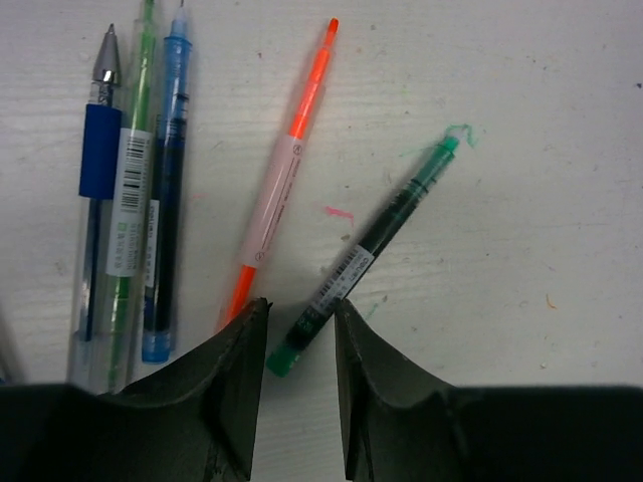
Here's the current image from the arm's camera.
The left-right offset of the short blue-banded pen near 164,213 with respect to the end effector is 47 mm left.
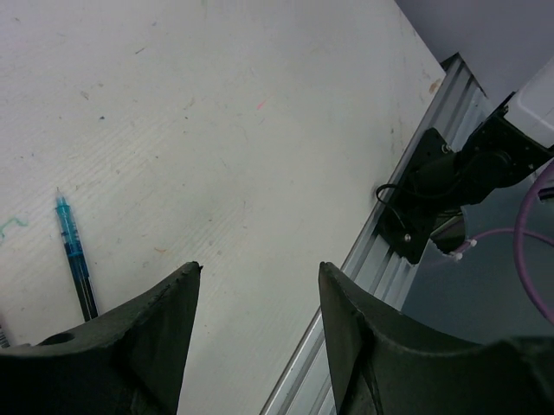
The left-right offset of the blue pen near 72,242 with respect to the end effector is 131 mm left.
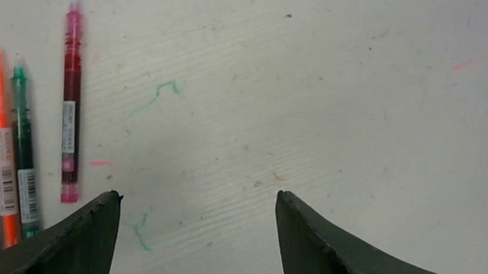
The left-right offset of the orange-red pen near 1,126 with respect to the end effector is 115 mm left.
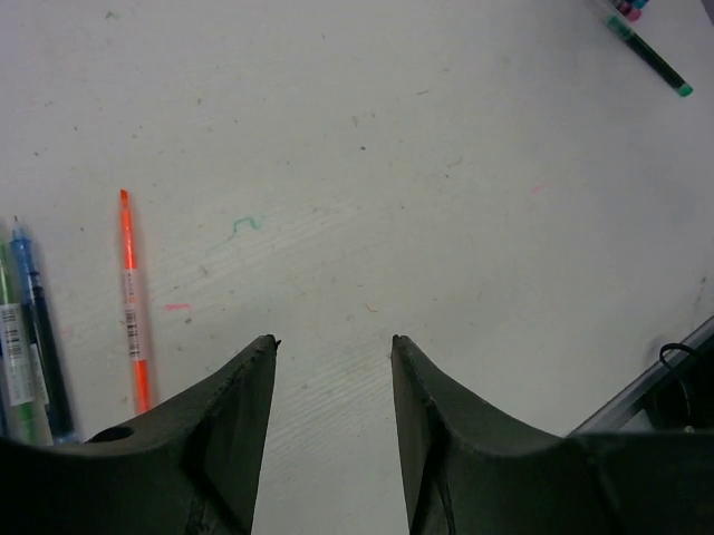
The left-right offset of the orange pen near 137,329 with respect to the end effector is 113 mm left.
